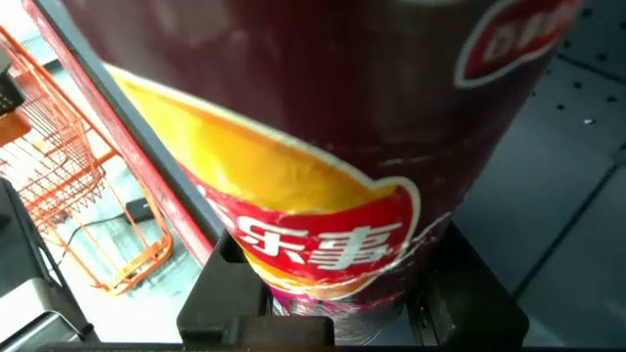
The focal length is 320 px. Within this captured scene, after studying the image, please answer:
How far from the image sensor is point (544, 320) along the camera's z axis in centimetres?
21.3

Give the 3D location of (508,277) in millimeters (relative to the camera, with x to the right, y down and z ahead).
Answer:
(146, 76, 231)

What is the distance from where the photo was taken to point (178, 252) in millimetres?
1336

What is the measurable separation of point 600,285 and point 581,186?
3.31 inches

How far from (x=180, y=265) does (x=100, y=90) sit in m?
1.087

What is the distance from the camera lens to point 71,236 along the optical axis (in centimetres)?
140.6

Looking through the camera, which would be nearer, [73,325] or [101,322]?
[73,325]

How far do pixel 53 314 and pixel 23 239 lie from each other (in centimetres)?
12.8

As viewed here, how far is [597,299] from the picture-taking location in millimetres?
218

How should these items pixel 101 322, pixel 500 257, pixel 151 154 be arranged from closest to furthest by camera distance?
pixel 500 257 → pixel 151 154 → pixel 101 322

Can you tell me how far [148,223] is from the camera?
1.408 m

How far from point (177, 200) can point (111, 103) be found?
179mm

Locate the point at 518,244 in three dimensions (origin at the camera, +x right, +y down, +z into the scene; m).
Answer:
(0.162, 0.055, 0.244)

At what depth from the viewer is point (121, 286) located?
1.281 metres

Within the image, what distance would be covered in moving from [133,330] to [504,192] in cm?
139.3

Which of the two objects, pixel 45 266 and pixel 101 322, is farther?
pixel 101 322

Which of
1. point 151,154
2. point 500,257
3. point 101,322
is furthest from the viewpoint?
point 101,322

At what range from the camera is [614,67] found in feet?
0.821

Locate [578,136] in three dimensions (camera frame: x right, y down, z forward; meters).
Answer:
(0.247, -0.035, 0.288)

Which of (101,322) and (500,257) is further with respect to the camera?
(101,322)

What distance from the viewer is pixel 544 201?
261mm

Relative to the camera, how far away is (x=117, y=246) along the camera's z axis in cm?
136.9

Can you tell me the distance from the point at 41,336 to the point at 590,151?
1.871 feet
